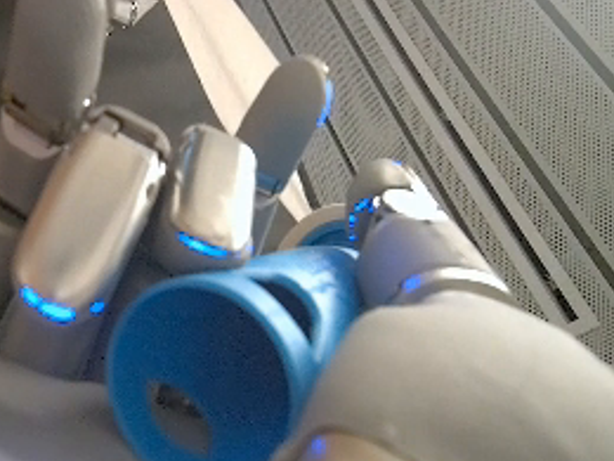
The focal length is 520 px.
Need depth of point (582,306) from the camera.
120.2 cm
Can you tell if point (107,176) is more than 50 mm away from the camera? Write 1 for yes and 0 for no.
1
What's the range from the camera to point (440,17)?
132.6 cm
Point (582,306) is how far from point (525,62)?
44.6 cm
